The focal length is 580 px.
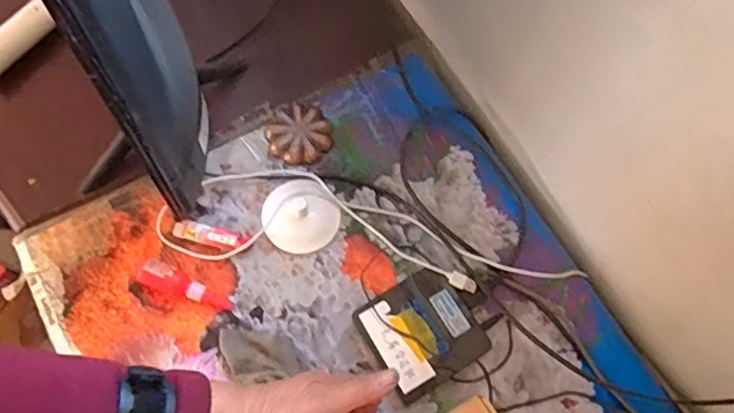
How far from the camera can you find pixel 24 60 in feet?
2.253

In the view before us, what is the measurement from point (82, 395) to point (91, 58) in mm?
201

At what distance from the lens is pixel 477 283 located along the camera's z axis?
0.591 m

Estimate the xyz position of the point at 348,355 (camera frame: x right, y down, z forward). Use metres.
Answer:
(-0.019, 0.149, 0.580)

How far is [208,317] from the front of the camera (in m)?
0.579

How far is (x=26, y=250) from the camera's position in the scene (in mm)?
590

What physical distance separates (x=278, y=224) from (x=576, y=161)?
323 millimetres

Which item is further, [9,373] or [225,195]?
[225,195]

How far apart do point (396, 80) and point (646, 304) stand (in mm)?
363

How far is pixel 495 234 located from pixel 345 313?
18.2cm

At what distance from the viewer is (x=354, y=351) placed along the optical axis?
581 mm

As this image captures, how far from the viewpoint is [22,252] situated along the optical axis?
0.591 meters

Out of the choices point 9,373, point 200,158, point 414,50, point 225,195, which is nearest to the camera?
point 9,373

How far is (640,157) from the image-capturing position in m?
0.569

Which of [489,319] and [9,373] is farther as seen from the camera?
[489,319]

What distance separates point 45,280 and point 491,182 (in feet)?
1.552

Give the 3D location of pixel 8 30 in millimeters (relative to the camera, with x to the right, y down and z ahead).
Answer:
(-410, -201, 663)

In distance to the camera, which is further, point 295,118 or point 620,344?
point 295,118

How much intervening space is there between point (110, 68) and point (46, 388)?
0.218 meters

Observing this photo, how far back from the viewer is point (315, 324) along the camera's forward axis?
587mm

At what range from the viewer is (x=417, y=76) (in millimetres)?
692

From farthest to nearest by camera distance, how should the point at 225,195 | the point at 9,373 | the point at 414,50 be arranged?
the point at 414,50 → the point at 225,195 → the point at 9,373

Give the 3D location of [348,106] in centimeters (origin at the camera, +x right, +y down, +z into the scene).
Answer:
(-2.1, -11.6, 67.6)
